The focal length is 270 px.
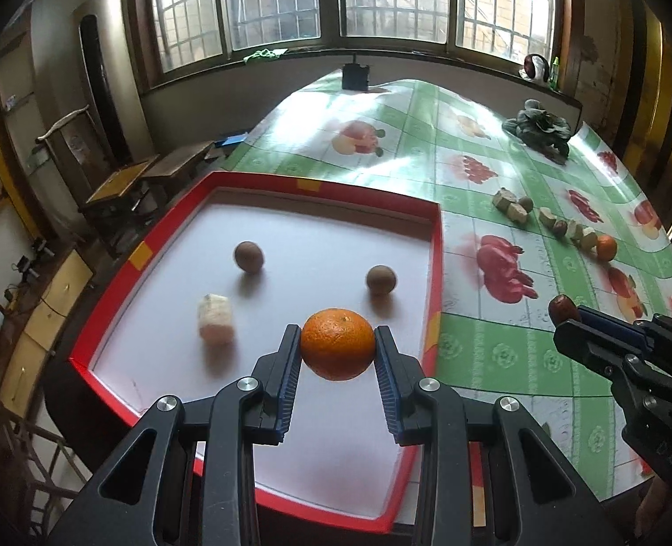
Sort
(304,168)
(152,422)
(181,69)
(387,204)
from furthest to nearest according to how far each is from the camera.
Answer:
(181,69) → (304,168) → (387,204) → (152,422)

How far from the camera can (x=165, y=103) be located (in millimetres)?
1285

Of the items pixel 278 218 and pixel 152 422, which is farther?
pixel 278 218

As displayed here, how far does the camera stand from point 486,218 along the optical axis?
27.3 centimetres

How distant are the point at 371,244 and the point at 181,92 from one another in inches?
70.85

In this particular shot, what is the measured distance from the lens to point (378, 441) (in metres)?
0.139

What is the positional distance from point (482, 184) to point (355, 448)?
0.345 meters

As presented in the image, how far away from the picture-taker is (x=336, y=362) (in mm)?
103

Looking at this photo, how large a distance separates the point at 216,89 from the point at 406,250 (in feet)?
5.370

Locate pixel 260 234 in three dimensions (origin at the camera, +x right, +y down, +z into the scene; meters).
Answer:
(-0.073, -0.037, 0.253)

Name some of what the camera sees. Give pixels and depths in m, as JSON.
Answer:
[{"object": "red tray", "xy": [436, 264], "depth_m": 0.207}, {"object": "pale chunk", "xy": [216, 318], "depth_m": 0.165}, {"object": "mandarin", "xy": [338, 344], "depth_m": 0.104}]

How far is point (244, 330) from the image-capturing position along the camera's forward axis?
18.8 centimetres

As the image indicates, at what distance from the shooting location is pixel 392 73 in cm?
104.3

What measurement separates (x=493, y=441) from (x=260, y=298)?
183 mm

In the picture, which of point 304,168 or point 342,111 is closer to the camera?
point 304,168

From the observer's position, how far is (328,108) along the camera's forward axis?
40.4 centimetres

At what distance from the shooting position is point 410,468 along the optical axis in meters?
0.107

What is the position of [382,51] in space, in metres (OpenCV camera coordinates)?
(0.224, -1.055, 0.971)
